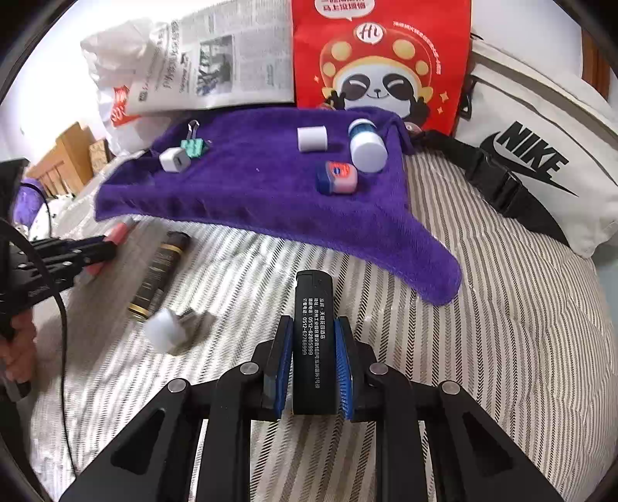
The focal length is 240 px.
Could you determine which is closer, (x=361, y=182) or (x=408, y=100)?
(x=361, y=182)

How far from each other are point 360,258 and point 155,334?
140 millimetres

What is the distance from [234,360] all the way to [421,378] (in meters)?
0.10

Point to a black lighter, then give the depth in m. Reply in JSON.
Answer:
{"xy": [314, 340], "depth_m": 0.111}

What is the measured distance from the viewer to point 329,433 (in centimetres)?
9.5

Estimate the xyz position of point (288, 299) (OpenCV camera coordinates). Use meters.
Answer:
(-0.016, 0.023, 0.145)

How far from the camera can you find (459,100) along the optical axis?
21.4 centimetres

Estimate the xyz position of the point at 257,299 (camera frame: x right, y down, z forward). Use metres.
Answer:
(-0.035, 0.024, 0.145)

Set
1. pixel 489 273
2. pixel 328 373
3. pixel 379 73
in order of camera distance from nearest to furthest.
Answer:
pixel 328 373
pixel 489 273
pixel 379 73

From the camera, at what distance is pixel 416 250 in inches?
5.21

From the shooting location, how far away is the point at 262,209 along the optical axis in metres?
0.16

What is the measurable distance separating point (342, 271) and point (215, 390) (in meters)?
0.11

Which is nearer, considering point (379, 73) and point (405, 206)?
point (405, 206)

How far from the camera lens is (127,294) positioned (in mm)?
147

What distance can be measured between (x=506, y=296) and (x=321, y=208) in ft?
0.50

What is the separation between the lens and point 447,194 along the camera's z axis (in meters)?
0.21

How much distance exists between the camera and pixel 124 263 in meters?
0.17

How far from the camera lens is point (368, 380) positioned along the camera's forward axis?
75mm
